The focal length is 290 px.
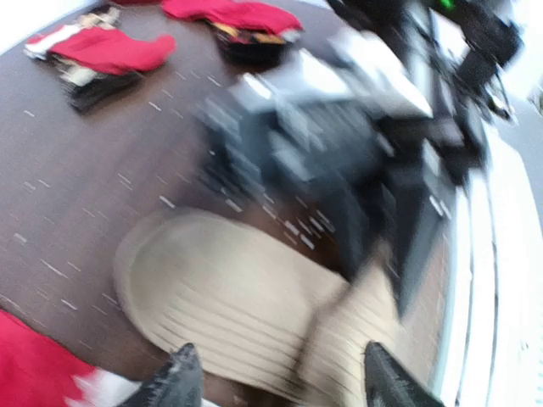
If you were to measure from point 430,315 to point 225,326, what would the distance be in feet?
0.431

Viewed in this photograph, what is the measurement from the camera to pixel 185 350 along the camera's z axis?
0.275 ft

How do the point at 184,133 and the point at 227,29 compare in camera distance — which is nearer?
the point at 184,133

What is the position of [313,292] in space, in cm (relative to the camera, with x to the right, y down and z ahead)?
(2.0, 4.7, 15.9)

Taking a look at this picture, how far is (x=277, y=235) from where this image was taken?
179 millimetres

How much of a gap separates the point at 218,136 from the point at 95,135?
0.643ft

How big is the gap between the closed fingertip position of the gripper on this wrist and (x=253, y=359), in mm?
49

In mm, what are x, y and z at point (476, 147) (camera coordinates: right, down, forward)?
(83, -27, 98)

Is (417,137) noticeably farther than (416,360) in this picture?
No

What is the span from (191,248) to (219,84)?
179 millimetres

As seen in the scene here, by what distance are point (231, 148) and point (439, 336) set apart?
0.177m

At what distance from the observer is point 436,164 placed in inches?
4.32

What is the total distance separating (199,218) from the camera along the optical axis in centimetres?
17.5

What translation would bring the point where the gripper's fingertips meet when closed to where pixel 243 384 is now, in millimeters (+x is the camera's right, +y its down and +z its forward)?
(-20, 37, 35)

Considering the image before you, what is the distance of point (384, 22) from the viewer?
118mm

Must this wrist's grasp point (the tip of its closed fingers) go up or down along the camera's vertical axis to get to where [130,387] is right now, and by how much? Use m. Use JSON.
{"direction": "down", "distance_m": 0.040}

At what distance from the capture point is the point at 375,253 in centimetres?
14.6

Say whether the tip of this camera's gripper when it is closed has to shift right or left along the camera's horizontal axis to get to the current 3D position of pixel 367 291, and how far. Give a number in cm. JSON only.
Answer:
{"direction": "right", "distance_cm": 4.3}

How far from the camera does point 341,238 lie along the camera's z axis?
14.7cm

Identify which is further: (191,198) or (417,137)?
(191,198)

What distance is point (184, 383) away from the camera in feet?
0.252

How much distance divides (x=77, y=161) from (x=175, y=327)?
155 mm

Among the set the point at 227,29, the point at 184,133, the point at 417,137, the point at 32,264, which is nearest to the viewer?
the point at 417,137

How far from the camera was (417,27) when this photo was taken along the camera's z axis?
118 mm

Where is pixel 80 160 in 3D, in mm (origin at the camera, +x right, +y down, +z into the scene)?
(-159, -41, 187)

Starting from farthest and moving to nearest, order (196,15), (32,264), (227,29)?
(196,15), (227,29), (32,264)

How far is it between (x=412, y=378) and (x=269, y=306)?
0.314 feet
